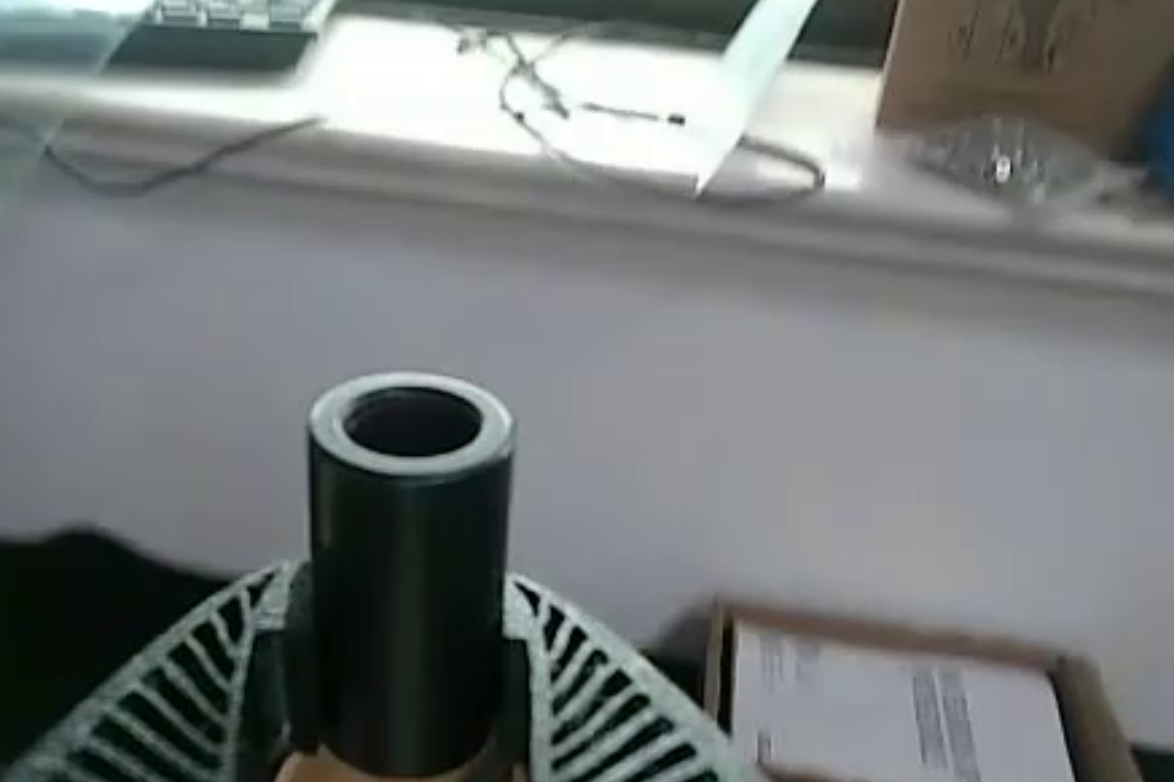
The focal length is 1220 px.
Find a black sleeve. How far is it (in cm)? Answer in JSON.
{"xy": [409, 557], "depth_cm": 11.7}
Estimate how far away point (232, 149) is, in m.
0.572
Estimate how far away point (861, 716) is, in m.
0.561
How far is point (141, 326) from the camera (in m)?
0.637
